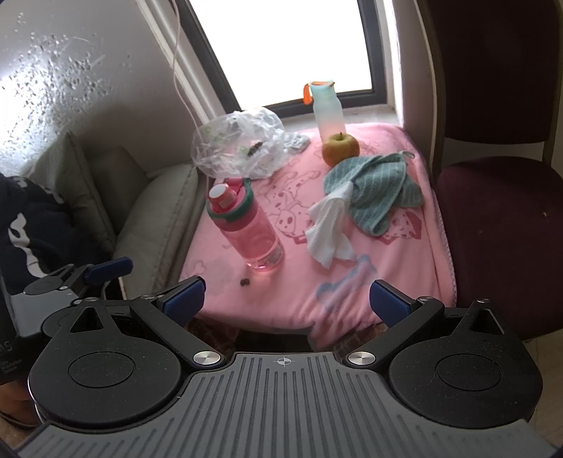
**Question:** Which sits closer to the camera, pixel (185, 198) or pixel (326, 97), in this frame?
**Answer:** pixel (326, 97)

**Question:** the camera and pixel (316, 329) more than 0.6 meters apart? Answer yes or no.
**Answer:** no

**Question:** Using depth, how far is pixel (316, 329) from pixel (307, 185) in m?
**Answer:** 0.302

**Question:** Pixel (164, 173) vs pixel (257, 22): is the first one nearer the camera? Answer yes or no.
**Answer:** no

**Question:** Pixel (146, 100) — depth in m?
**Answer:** 0.594

